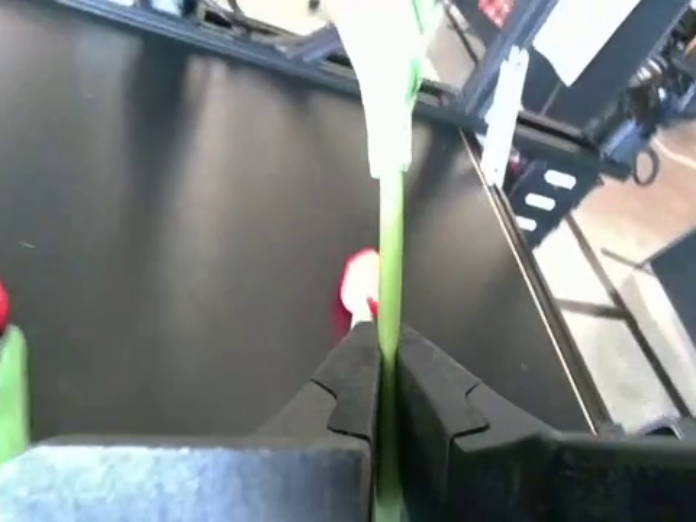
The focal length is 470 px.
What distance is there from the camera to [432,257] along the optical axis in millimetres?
399

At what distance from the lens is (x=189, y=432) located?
0.232 meters

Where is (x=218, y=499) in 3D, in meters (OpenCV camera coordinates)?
(-0.010, 0.018, 0.035)

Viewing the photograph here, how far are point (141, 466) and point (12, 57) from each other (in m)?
0.453

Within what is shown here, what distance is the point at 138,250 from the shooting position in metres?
0.293

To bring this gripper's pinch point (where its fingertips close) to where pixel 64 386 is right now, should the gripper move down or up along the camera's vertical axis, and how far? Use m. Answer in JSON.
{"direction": "down", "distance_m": 0.041}

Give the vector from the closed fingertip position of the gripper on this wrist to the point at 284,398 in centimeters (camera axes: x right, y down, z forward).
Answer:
(-4.4, 5.7, 15.5)

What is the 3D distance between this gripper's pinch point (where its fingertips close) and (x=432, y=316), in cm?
25.0

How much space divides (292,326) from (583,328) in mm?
1806

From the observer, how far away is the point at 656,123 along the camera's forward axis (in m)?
0.619

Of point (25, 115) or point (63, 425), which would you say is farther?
point (25, 115)

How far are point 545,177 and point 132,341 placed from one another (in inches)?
22.72

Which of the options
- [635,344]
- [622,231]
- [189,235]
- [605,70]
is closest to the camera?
[189,235]

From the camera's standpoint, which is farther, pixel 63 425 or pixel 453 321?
pixel 453 321

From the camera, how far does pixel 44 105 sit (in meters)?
0.345

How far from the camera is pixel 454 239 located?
0.429m

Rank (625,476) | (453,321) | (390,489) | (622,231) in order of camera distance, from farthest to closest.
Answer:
(622,231)
(453,321)
(390,489)
(625,476)

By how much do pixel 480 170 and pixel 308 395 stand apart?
0.510 metres

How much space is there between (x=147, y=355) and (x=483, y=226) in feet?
1.084

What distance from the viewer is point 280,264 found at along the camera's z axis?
1.081 feet

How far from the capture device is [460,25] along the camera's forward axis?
362.0cm

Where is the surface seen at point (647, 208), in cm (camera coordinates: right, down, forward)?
(182.3, -32.2, 287.0)

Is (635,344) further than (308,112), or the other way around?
(635,344)

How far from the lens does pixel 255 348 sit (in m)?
0.278

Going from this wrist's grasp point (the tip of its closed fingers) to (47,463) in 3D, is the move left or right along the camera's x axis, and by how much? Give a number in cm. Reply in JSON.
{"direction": "left", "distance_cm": 3.0}

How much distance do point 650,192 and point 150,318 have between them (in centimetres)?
351.0

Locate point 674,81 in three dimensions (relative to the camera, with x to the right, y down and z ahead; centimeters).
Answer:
(41.0, -22.5, 59.1)
